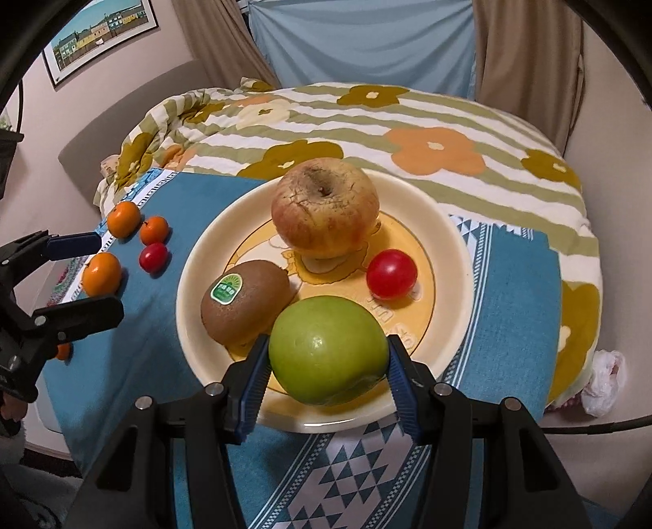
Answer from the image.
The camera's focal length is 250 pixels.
Query: How much distance separates the camera from the green apple seen at 328,349? Roughly is fine. Say it as you would aloud.
Result: Nine centimetres
Query: Using depth, how far is the small red tomato seen at 390,274 from the cream plate seen at 452,227? Roughly is fine. Say it as you would aloud.
Result: Six centimetres
Query: How much larger is the depth of the small red tomato seen at 390,274 than that of the point at 300,410? Roughly is fine. Say it as you would aloud.
Result: Three centimetres
Query: For the log: distance between the reddish apple seen at 326,209 and the flowered quilt seen at 407,134? Roughly is fine. Say it as you would aloud.
Result: Sixty-five centimetres
Query: Tell me how far into the scene the brown kiwi seen at 244,305 sits, measured from the camera. Roughly is fine. Say it as you would aloud.
Result: Thirteen centimetres
Query: the depth at the flowered quilt seen at 407,134? Roughly is fine. Say it as you would aloud.
Result: Sixty-one centimetres
